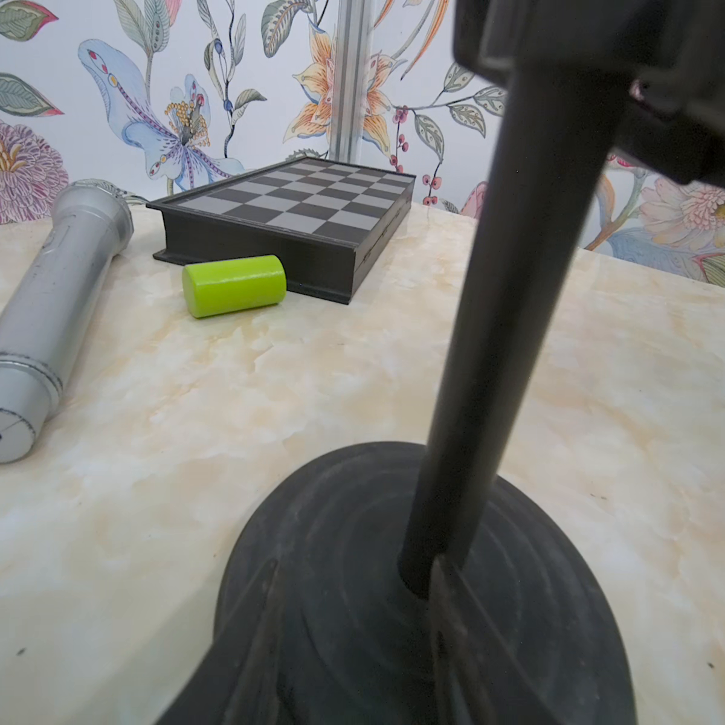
Query: Is 80 millimetres more than the distance from the fingertips to the silver microphone at pixel <35, 315>? (Y/N)
Result: N
